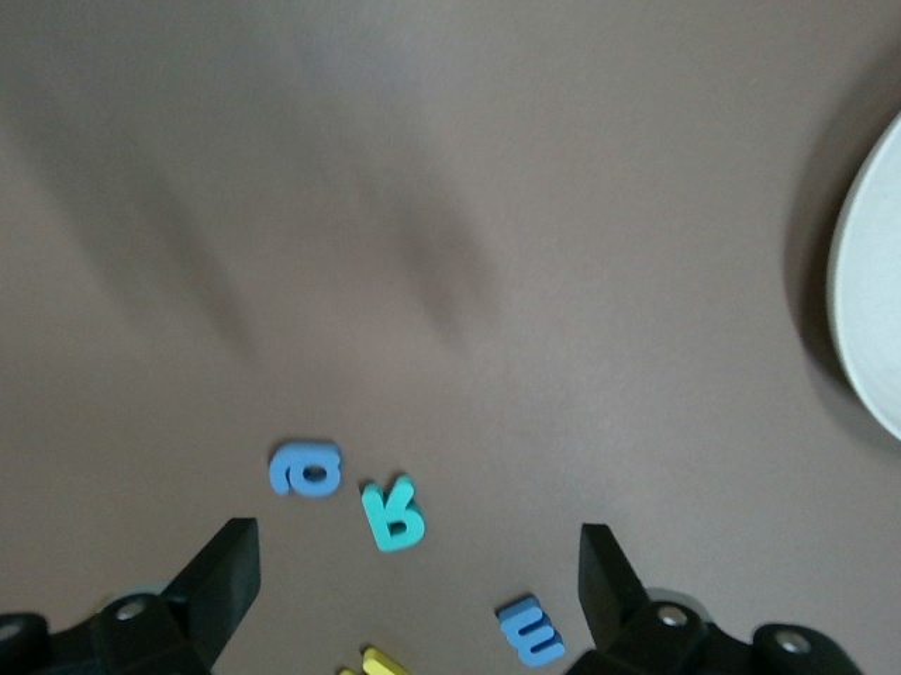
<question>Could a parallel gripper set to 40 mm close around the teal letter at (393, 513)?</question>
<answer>yes</answer>
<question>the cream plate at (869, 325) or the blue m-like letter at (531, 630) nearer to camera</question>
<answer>cream plate</answer>
